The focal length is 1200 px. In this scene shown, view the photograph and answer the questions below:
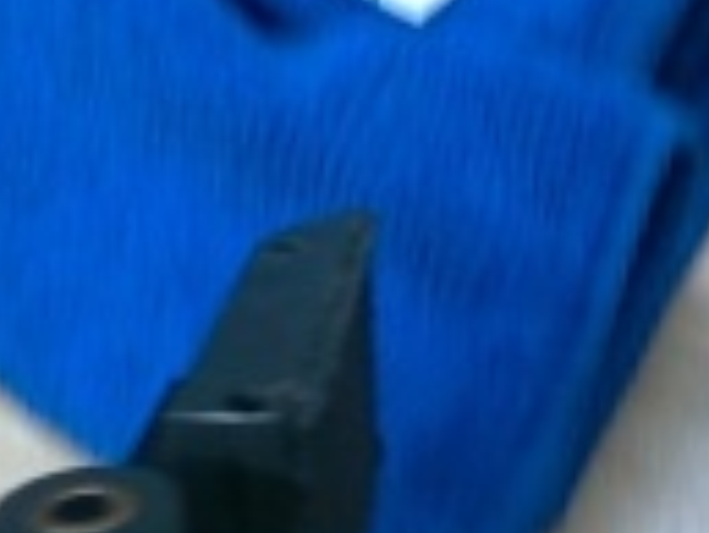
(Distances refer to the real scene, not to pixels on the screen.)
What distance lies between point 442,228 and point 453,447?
0.021 m

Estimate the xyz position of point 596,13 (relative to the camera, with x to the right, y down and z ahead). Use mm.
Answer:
(25, -26, 118)

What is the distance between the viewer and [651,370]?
13.0 cm

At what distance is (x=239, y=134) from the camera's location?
0.131 metres

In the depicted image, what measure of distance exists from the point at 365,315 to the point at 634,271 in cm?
3.1

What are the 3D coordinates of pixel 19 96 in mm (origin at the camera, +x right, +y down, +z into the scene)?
(-43, -22, 161)

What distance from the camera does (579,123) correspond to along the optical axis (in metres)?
0.109

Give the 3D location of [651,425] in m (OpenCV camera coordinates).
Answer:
(0.032, 0.017, 0.127)

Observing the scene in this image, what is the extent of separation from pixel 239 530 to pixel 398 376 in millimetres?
41

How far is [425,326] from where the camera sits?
11.2 cm

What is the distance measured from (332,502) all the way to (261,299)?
0.052 feet

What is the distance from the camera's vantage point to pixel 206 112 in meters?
0.136

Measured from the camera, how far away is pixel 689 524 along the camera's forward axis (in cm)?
12.1

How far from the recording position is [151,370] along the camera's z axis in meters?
0.132

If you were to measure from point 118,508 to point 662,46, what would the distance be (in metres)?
0.075

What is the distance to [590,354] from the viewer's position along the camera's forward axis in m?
0.102

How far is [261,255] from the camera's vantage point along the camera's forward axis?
0.305 feet

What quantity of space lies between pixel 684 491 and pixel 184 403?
68mm
